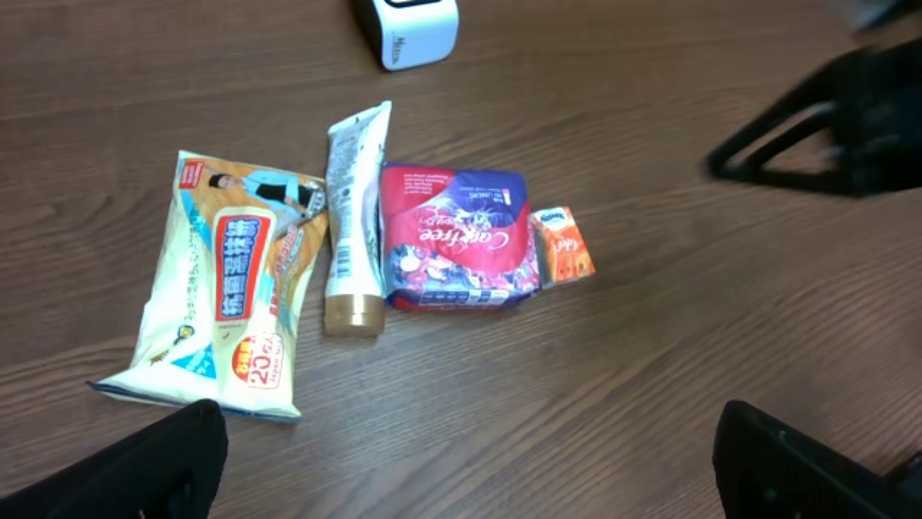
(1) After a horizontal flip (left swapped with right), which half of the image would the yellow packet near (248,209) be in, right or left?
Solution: right
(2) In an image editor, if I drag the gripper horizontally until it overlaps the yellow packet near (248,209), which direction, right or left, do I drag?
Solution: left
